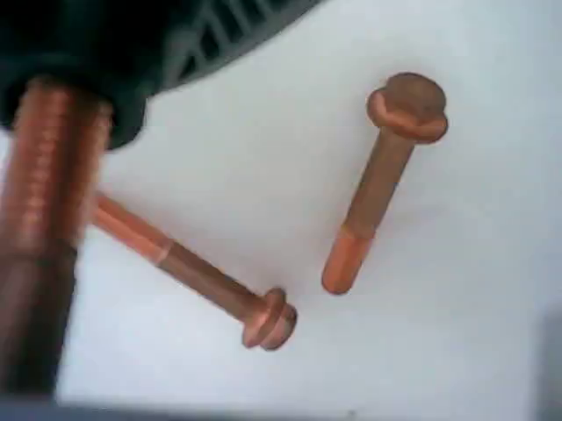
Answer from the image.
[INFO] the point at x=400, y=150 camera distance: 104 millimetres
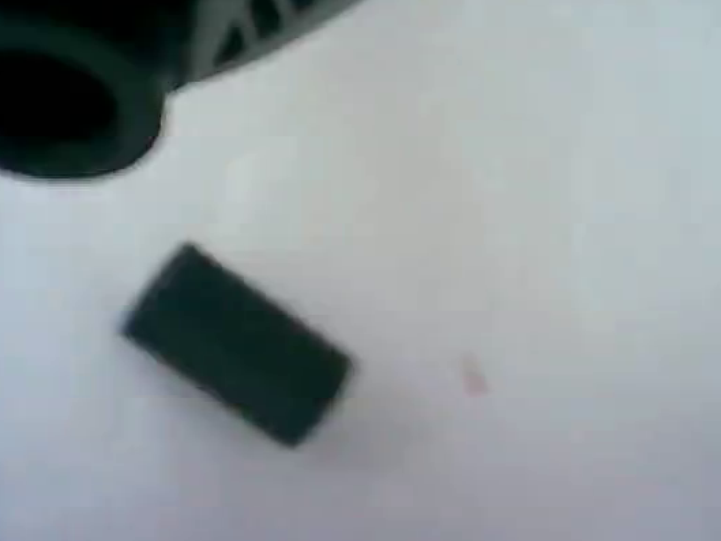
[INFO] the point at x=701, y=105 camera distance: 172 millimetres
